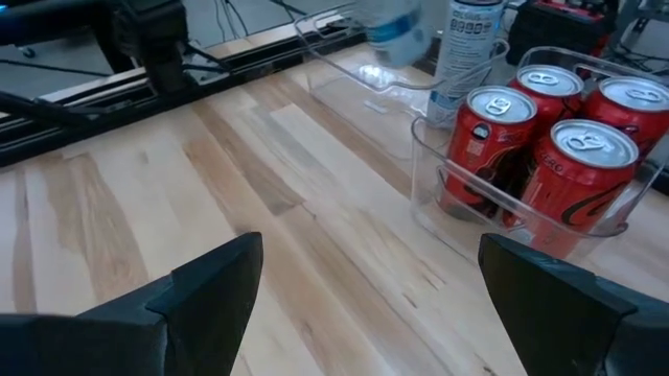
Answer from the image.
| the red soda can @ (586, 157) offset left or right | 16 cm to the right |
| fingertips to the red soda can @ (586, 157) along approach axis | 13 cm |
